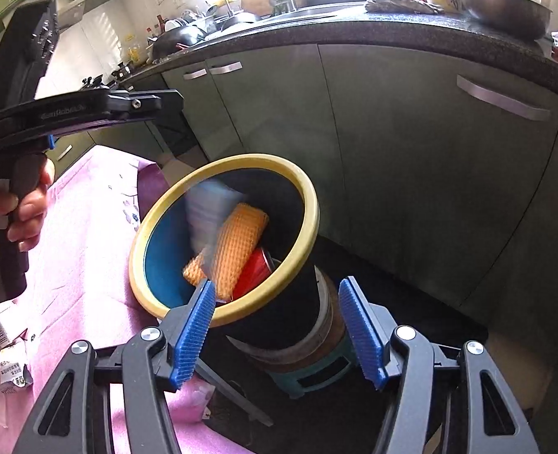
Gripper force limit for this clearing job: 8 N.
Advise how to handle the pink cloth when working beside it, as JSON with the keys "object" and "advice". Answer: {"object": "pink cloth", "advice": "Avoid snagging or pulling it, since things are resting on it"}
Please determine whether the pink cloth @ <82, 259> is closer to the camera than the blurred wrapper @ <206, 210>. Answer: yep
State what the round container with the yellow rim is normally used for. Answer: Holding rubbish
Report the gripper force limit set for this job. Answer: 8 N
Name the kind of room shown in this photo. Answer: A kitchen
